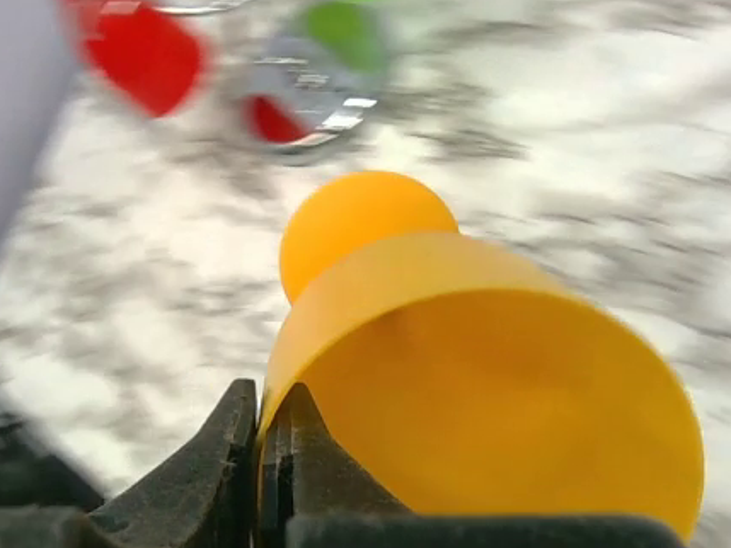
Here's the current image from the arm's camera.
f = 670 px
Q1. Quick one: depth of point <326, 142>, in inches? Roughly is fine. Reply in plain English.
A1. The depth of point <326, 142> is 21 inches.

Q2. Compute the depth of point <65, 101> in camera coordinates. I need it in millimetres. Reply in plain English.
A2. In camera coordinates, point <65, 101> has a depth of 791 millimetres.

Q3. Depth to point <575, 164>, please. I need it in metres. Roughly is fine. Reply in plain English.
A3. The depth of point <575, 164> is 0.45 metres.

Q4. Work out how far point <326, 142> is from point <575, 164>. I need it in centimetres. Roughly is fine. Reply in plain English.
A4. The distance of point <326, 142> from point <575, 164> is about 19 centimetres.

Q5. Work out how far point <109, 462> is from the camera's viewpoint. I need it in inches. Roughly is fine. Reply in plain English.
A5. From the viewpoint of this photo, point <109, 462> is 22 inches away.

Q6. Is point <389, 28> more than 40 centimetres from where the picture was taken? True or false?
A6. true

